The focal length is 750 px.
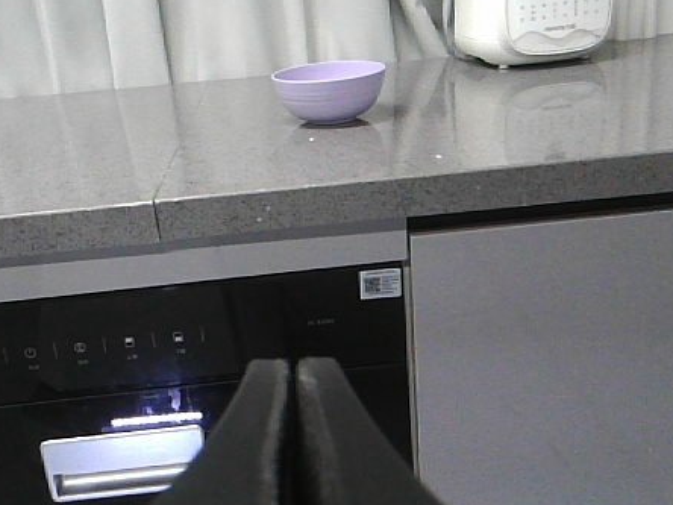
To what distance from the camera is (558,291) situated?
74.9 cm

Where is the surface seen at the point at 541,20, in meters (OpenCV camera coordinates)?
(0.283, -0.322, 1.065)

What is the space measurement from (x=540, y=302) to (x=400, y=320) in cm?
13.5

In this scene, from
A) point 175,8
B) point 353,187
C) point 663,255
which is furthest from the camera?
point 175,8

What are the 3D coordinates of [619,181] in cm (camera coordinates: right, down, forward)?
(25.2, -6.4, 69.7)

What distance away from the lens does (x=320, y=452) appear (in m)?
0.091

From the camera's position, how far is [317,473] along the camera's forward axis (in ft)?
0.298

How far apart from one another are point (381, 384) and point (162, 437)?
9.08 inches

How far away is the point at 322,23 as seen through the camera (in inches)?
49.87

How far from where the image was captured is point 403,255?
0.727 m

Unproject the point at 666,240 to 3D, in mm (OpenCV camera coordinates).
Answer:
(307, -12, 735)

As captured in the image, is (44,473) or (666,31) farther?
(666,31)

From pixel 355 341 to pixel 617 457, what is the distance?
31.3 cm

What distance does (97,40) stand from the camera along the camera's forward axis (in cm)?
123.6

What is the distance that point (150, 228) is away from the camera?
0.674 meters

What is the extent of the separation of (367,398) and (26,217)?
37.6 cm

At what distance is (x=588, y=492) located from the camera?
850mm

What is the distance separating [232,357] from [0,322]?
0.733 ft

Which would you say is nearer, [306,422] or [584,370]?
[306,422]

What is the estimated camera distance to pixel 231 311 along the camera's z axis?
0.734 metres

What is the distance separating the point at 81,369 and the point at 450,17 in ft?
2.830

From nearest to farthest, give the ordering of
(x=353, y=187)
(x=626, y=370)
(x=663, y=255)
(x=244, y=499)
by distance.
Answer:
(x=244, y=499)
(x=353, y=187)
(x=663, y=255)
(x=626, y=370)

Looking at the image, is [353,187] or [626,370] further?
[626,370]
